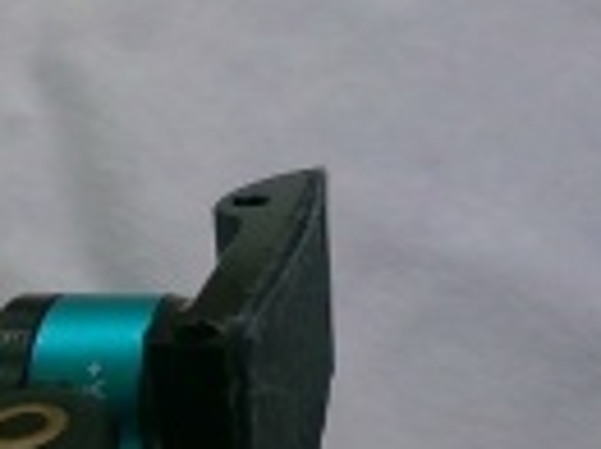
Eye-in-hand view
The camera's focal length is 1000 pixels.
Input: How far is the point at column 34, row 16 from me, looking through this camera?
Output: 9.2 in
Input: How far is the point at column 277, row 432 from where the picture was taken?
Output: 3.3 in
Input: 1 in: is the point at column 43, row 442 farther than that from the camera? Yes or no?
Output: yes
Input: I'd like to know which is nearer the camera: the point at column 11, row 332 or the point at column 442, row 48.
Output: the point at column 11, row 332
Input: In this picture, how far from the camera is the point at column 135, row 98?
Output: 8.5 in
Input: Where along the depth axis is the point at column 424, row 290, counting from the camera?
Output: 7.1 in
